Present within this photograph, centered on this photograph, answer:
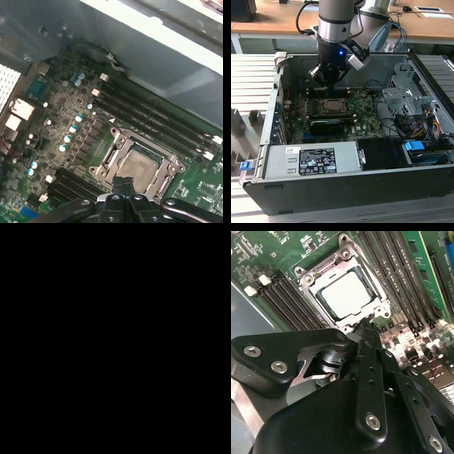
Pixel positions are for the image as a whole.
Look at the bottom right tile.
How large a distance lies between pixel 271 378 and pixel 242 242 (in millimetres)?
175

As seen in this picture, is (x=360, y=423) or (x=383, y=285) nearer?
(x=360, y=423)

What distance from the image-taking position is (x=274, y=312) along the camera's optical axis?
0.219 m

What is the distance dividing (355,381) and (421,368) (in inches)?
7.93

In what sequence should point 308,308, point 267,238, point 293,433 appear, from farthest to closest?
1. point 308,308
2. point 267,238
3. point 293,433

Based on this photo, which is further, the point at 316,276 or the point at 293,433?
the point at 316,276

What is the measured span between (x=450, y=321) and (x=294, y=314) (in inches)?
6.81

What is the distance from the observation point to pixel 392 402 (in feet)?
0.276

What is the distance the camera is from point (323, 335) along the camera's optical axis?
0.105 meters

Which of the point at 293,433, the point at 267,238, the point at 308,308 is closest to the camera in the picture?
the point at 293,433

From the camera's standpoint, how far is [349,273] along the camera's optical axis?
0.614 ft

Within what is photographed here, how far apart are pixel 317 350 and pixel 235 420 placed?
3.53 inches

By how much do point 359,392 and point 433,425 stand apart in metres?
0.032

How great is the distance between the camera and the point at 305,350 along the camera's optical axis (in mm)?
89

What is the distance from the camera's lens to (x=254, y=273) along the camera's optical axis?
7.78 inches

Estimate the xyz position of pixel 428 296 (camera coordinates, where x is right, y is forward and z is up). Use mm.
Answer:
(96, 199, 51)

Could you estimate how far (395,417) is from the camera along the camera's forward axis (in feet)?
0.249

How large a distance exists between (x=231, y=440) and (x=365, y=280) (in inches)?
7.01

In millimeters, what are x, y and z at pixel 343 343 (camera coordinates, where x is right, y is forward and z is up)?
(1, 111, -1)

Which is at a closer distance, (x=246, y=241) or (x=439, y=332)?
(x=246, y=241)

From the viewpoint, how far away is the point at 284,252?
0.611ft

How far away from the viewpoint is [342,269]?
0.186 meters

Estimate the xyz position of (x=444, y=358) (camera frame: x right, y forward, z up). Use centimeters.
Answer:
(14.0, 24.5, -2.3)
